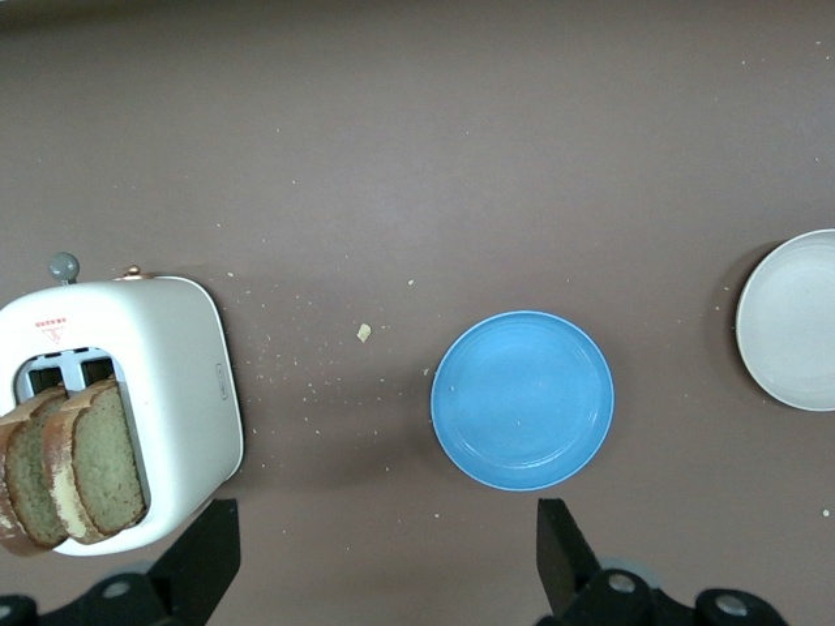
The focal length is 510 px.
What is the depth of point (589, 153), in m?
0.544
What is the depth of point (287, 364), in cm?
55.9
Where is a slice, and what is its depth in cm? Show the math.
Pixel: (88, 450)
Endpoints: (74, 396), (106, 537)
Size in the image = sqrt((106 - 74)^2 + (537 - 396)^2) = 145 px
Actual size ≈ 10.3 cm
Distance = focal length * actual size / size in the image = 510 * 10.3 / 145 = 36.2 cm
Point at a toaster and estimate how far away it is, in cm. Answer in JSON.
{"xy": [149, 331], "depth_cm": 40.7}
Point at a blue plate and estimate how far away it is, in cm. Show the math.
Pixel: (523, 391)
Endpoints: (431, 400), (613, 400)
Size in the image = 613 - 431 = 182 px
Actual size ≈ 19.8 cm
Distance = focal length * actual size / size in the image = 510 * 19.8 / 182 = 55.5 cm
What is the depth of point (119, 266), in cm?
54.7
